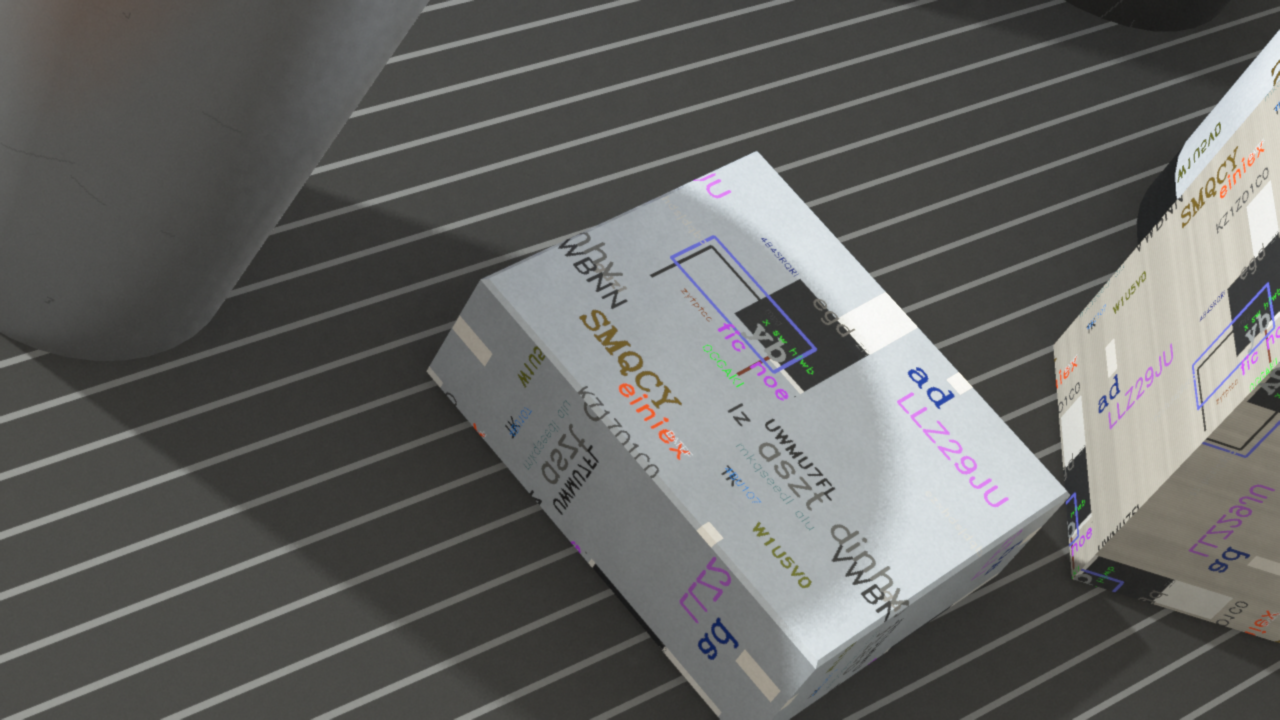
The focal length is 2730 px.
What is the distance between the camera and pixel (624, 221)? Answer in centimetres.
46 centimeters
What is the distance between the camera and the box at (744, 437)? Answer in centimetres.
44 centimeters
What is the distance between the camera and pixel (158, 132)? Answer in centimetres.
38 centimeters
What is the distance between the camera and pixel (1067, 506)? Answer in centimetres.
50 centimeters
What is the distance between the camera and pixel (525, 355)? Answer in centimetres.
44 centimeters
